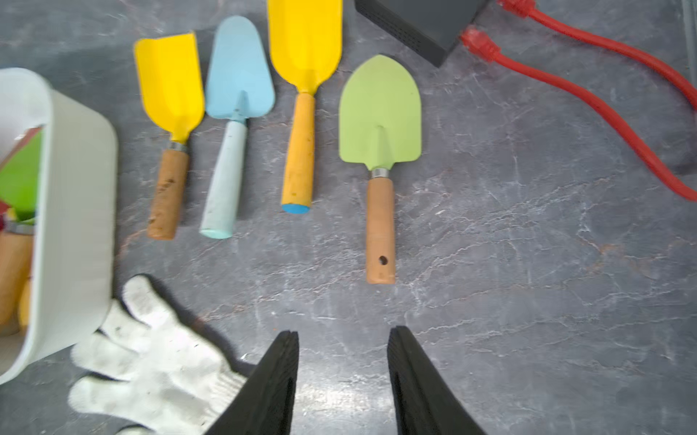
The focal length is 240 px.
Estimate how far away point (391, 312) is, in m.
0.216
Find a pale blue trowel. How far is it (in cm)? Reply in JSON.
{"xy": [239, 71], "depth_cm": 24.3}
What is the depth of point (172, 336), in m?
0.233
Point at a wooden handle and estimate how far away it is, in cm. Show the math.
Position in the image: (380, 225)
Edge pixels: (380, 177), (380, 283)
Span in the image = 283 - 177 = 106 px
True span ≈ 8.1 cm
Depth = focal length × true span / span in the image = 240 × 8.1 / 106 = 18.3 cm
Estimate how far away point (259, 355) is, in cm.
22.8
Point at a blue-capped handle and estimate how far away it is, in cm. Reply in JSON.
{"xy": [298, 156], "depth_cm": 21.1}
